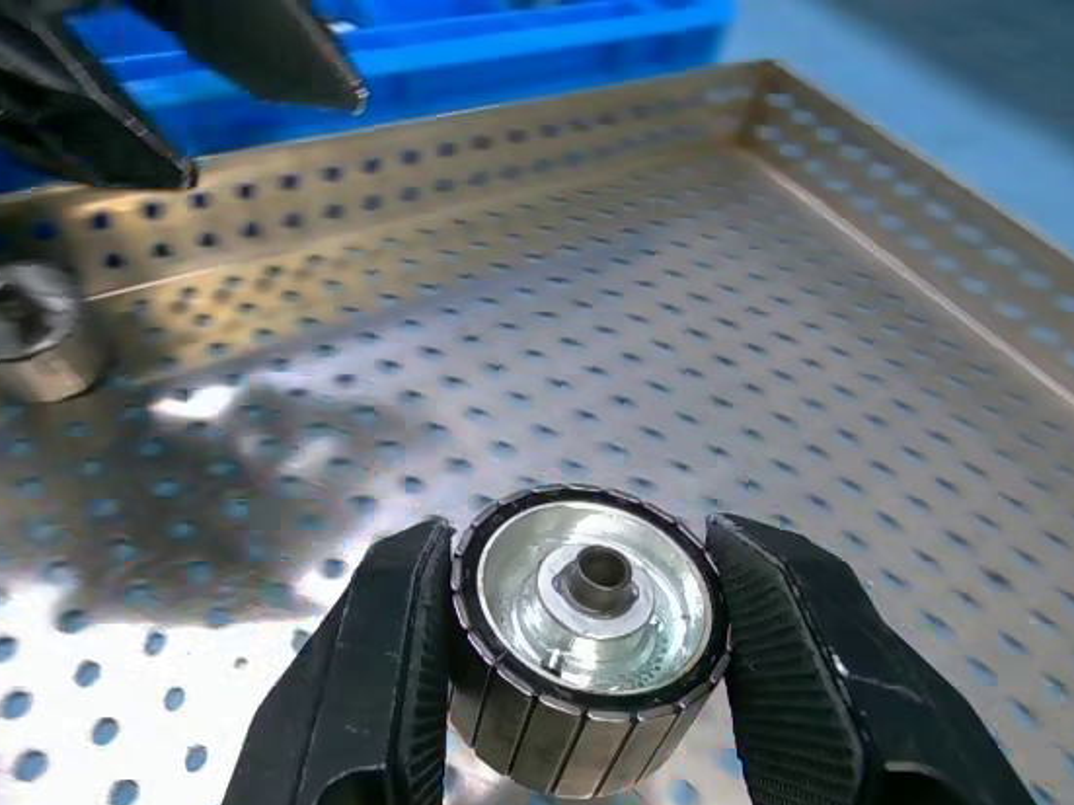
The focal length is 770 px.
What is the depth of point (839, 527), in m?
0.227
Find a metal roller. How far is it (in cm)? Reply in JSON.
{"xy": [591, 634], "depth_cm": 8.3}
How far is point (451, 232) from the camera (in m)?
0.291
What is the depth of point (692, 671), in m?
0.084
